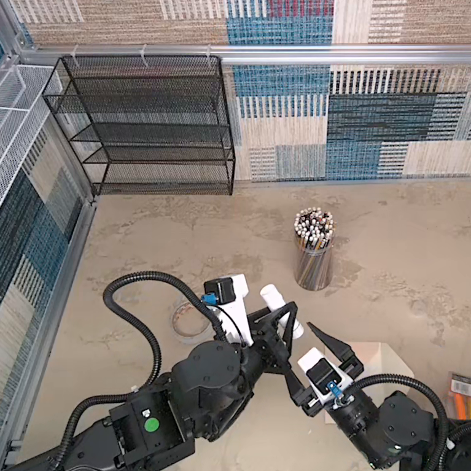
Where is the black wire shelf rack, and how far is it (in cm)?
(132, 125), 111.7 cm
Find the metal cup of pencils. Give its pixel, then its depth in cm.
(313, 227), 89.3 cm
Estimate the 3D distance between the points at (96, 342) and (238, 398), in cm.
51.5
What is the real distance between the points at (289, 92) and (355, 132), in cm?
20.0
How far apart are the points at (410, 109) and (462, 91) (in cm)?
12.1
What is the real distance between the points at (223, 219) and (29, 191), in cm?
43.0
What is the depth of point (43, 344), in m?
1.006
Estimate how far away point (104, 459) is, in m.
0.483
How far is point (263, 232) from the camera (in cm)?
113.4
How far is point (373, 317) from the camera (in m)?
0.985
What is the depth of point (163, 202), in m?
1.199
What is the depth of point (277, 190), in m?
1.244
